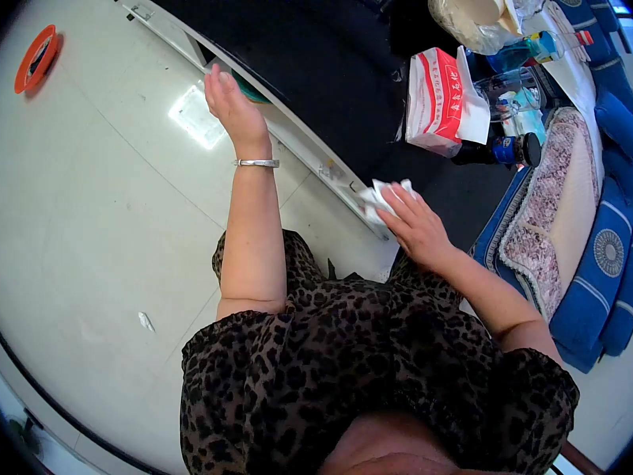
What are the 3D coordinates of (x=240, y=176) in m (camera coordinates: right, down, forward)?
(-0.096, -0.076, 0.288)

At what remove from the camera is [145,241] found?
0.664 m

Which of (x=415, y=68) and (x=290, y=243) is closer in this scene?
(x=415, y=68)

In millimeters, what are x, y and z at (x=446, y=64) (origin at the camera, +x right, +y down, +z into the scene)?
(190, -252, 250)

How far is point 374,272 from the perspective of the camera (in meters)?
0.859

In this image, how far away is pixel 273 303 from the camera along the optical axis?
32.6cm

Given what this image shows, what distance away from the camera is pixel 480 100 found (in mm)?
234

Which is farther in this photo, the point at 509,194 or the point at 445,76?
the point at 509,194

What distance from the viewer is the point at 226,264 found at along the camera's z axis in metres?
0.328

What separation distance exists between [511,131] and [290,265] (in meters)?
0.551

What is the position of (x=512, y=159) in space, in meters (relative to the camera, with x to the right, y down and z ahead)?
(0.364, -0.139, 0.325)

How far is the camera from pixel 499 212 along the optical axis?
2.578 ft

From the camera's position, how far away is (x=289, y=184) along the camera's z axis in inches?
28.73

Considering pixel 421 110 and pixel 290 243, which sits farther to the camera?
pixel 290 243

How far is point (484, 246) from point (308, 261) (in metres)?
0.724

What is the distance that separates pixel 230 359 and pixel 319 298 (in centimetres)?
14.8

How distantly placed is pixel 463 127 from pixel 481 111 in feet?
0.123

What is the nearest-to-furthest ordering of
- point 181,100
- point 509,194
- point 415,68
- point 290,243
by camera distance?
1. point 415,68
2. point 290,243
3. point 181,100
4. point 509,194

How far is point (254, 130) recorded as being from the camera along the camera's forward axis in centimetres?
25.6

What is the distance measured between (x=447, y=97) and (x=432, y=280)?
1.299ft

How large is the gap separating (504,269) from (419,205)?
0.575 m

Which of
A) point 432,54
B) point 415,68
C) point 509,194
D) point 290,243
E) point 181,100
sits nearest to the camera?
point 432,54

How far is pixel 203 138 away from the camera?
0.644 metres
